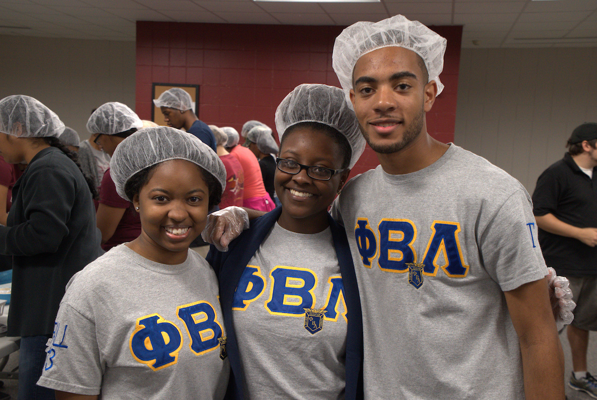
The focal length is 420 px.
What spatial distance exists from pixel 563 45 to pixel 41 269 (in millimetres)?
8147

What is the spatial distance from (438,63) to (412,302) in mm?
729

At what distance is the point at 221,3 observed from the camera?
5.48 m

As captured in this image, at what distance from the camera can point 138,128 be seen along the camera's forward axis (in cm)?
287

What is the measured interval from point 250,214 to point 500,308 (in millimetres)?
883

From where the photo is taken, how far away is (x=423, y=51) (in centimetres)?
125

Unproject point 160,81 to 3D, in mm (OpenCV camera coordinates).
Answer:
(-2198, -1884, 6754)

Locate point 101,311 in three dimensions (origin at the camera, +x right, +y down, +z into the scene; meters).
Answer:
(-0.50, 0.28, 1.08)

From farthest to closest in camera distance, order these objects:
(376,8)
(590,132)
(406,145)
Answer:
(376,8) > (590,132) > (406,145)

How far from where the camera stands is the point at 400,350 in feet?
3.96

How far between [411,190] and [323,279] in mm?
385

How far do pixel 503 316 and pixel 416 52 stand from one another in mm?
792

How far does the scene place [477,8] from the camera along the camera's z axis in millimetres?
5152

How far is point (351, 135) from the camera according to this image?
1483 mm

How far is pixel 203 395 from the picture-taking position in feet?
3.89

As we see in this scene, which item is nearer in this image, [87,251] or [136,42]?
[87,251]

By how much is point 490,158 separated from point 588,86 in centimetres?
195

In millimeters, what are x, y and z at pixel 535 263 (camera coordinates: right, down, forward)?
(586, 158, 1048)

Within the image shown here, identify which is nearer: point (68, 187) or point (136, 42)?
point (68, 187)

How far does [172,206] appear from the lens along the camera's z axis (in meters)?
1.21

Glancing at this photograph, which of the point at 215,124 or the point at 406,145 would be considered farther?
the point at 215,124

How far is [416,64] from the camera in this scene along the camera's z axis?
4.06 feet

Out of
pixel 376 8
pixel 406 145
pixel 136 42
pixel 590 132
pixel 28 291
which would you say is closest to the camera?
pixel 406 145
